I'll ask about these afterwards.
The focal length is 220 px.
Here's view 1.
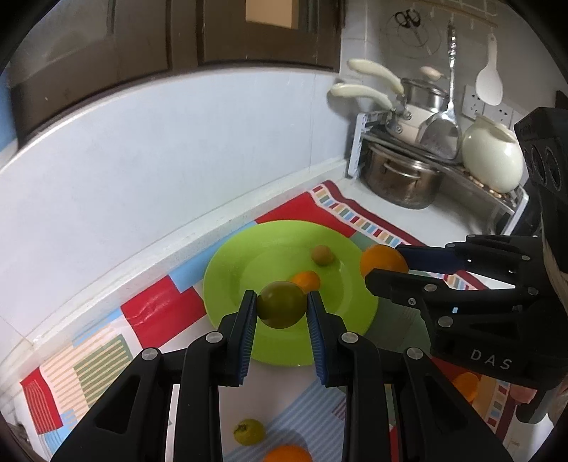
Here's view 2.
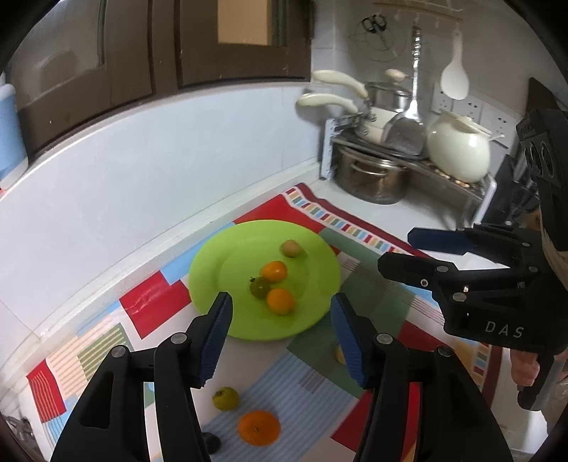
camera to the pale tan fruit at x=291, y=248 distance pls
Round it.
33 cm
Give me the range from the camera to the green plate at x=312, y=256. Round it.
34 cm
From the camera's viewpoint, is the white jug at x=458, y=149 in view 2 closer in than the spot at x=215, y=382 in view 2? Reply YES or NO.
NO
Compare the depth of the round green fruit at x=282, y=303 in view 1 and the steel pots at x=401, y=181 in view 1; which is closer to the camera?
the round green fruit
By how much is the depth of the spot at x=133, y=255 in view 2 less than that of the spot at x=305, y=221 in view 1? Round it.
9 cm
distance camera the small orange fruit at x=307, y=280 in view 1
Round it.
25 cm
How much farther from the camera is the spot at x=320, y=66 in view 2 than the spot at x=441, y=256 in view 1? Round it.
30 cm
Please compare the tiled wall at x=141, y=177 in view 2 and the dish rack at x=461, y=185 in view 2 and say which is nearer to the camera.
the tiled wall
